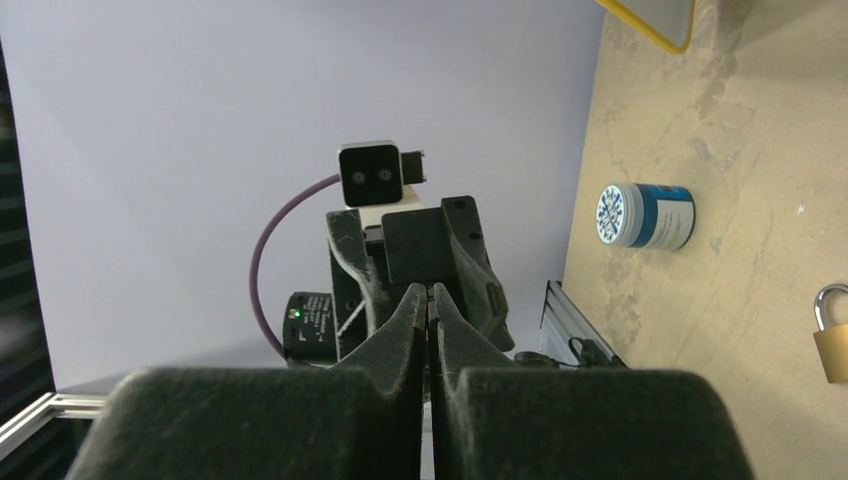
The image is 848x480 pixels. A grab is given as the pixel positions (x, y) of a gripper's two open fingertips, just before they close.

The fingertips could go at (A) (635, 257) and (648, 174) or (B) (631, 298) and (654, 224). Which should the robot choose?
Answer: A

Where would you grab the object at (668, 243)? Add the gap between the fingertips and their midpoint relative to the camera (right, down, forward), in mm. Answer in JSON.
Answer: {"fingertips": [[635, 257], [643, 173]], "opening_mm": 84, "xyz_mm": [206, -31, 431]}

